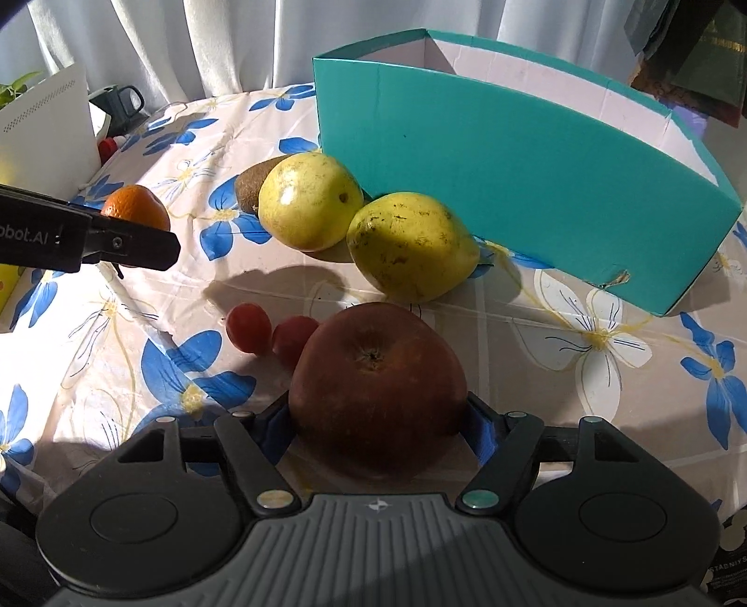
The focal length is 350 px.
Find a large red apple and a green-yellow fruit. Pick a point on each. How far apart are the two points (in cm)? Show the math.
Large red apple: at (377, 399), depth ≈ 10.0 cm
Green-yellow fruit: at (411, 247), depth ≈ 16.0 cm
Offset in the image plane ≈ 5.8 cm
Depth offset = 16.0 - 10.0 = 6.0 cm
Total distance = sqrt(offset in the image plane^2 + depth offset^2) = sqrt(5.8^2 + 6.0^2) = 8.3 cm
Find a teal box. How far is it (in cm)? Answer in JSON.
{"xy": [556, 163], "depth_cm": 16.3}
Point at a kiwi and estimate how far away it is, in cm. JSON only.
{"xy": [247, 184], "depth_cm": 22.6}
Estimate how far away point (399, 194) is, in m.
0.170
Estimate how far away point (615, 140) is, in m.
0.133
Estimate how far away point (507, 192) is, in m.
0.195
